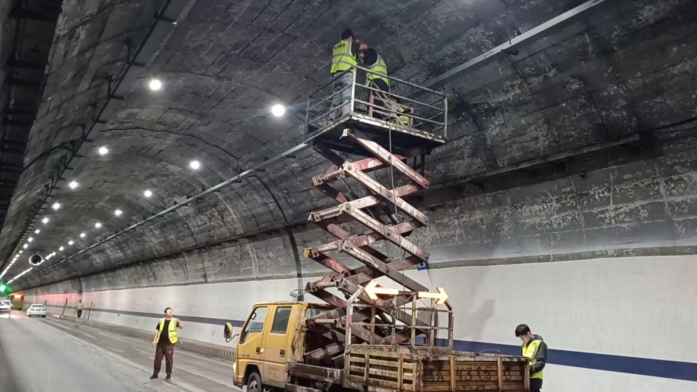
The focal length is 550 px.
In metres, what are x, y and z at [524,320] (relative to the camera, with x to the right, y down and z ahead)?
(3.22, 2.27, 10.02)

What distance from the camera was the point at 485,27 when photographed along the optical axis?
29.2 ft

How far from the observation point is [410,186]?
995cm

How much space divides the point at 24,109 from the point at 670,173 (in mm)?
11003

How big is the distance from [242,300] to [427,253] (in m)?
9.75

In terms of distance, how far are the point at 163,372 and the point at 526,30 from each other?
39.2 feet

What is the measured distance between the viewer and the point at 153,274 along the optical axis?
3220 cm

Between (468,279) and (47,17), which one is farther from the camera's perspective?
(468,279)

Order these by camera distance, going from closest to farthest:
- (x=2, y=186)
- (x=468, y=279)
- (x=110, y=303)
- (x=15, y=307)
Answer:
(x=468, y=279) → (x=2, y=186) → (x=110, y=303) → (x=15, y=307)

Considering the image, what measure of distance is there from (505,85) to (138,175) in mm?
16485

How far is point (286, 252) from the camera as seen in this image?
1834 centimetres

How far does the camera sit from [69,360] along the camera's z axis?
1624 centimetres

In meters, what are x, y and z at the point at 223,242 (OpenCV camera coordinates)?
(-4.93, 1.85, 21.87)

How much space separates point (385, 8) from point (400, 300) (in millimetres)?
4994

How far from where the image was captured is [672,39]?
7323 mm

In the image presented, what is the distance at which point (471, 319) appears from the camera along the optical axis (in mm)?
11096

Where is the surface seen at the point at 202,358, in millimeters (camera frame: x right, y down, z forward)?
(-5059, 5629, 19135)

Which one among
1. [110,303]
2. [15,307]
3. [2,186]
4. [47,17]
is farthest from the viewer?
[15,307]

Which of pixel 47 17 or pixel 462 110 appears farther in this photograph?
pixel 462 110

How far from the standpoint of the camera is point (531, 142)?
32.3ft

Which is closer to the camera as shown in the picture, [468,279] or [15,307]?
[468,279]

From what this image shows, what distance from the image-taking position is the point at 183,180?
20.5 metres

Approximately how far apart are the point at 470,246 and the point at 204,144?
30.2 ft
